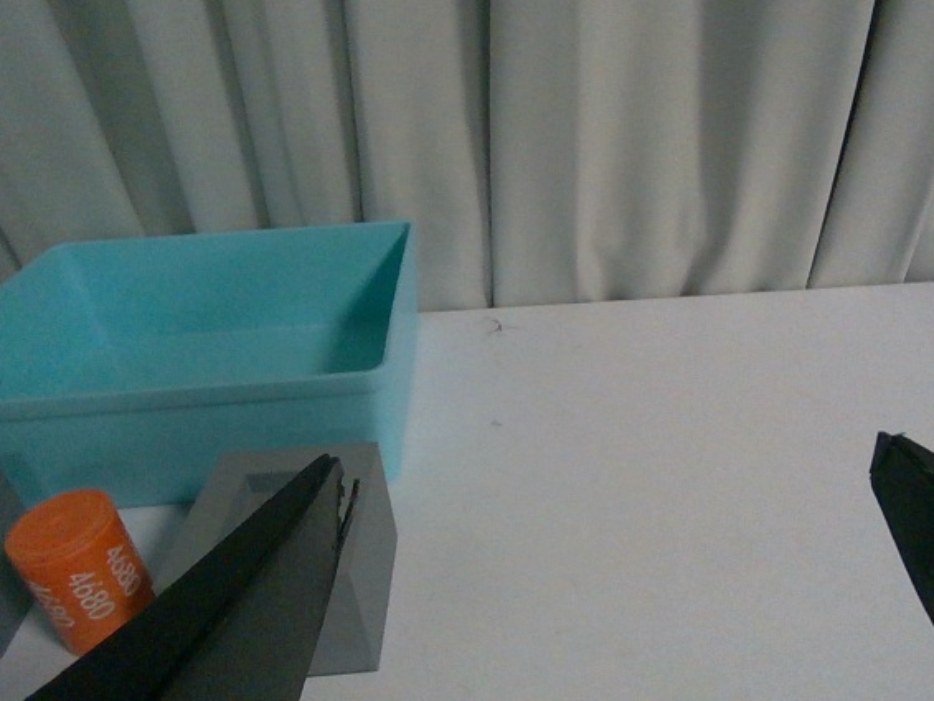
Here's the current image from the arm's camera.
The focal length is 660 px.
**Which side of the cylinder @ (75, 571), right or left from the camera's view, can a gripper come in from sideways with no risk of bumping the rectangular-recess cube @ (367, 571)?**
Left

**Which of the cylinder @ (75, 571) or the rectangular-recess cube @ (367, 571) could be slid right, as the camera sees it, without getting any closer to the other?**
The rectangular-recess cube

